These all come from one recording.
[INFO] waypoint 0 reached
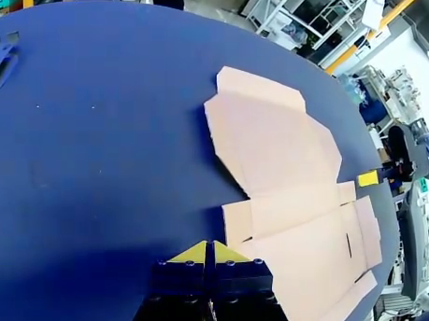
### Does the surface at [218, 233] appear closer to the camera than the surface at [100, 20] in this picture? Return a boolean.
True

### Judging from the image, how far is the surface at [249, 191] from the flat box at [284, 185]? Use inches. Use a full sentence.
The surface at [249, 191] and the flat box at [284, 185] sit about 2.1 inches from each other.

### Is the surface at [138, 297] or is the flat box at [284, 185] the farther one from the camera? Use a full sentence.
Between the surface at [138, 297] and the flat box at [284, 185], the greater distance from the camera belongs to the flat box at [284, 185].

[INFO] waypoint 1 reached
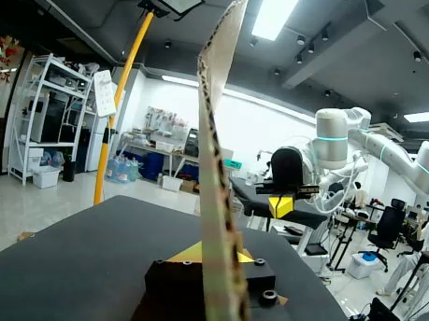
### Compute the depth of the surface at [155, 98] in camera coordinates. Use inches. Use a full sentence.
The surface at [155, 98] has a depth from the camera of 189.1 inches.

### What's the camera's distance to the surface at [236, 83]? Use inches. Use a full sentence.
From where the picture was taken, the surface at [236, 83] is about 177.4 inches away.

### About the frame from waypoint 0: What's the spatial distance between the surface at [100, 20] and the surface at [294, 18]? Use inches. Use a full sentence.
The 3D distance between the surface at [100, 20] and the surface at [294, 18] comes to 122.4 inches.

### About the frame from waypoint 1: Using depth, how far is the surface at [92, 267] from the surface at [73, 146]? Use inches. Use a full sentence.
The surface at [92, 267] and the surface at [73, 146] sit about 137.0 inches from each other.

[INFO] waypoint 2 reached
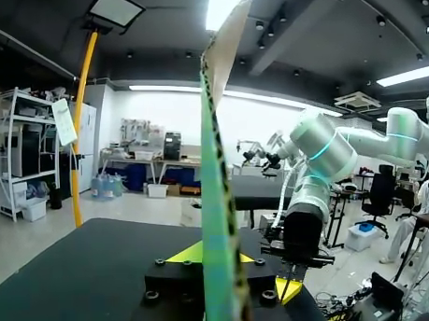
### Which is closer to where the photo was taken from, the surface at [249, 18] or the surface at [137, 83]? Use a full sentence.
Looking at the surface at [249, 18] and the surface at [137, 83], the camera sits closer to the surface at [249, 18].

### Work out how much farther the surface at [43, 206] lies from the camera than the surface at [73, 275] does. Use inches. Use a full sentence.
The surface at [43, 206] is more remote from the camera than the surface at [73, 275] by 67.5 inches.

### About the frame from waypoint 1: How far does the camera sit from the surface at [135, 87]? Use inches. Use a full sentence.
The surface at [135, 87] has a depth from the camera of 177.1 inches.

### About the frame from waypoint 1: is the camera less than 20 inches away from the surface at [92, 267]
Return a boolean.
True

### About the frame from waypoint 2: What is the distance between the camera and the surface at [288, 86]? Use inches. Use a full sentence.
Looking through the camera, the surface at [288, 86] is about 182.4 inches away.

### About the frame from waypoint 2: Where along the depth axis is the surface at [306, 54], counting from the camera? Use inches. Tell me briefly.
The surface at [306, 54] sits 141.6 inches from the camera.

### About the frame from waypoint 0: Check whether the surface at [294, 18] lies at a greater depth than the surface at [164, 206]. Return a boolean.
True

